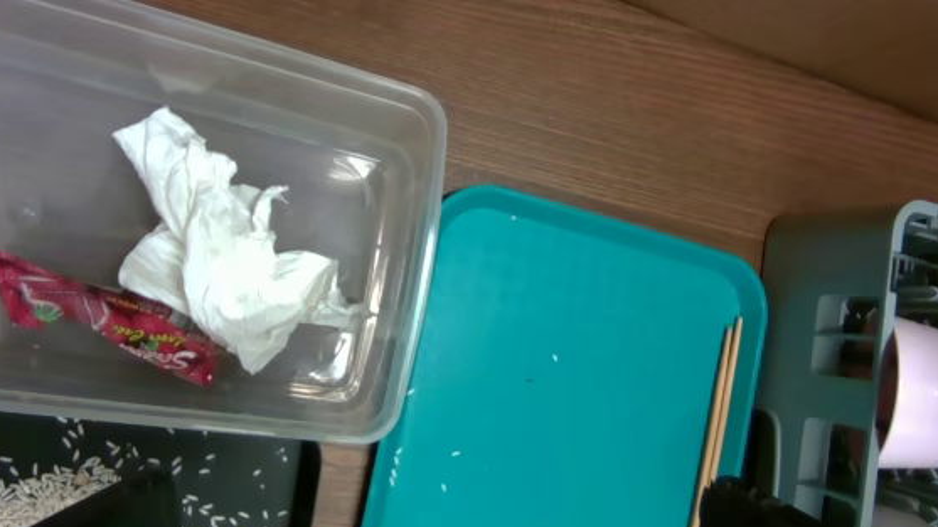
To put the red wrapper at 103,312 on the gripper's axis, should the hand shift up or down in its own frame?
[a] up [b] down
[b]
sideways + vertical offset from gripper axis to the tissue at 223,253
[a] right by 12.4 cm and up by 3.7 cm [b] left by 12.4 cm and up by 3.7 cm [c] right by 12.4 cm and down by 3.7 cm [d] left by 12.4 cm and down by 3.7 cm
[d]
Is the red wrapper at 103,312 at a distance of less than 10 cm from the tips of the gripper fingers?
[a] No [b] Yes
[a]
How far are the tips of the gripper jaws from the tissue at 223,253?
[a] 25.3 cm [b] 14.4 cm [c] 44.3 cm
[a]
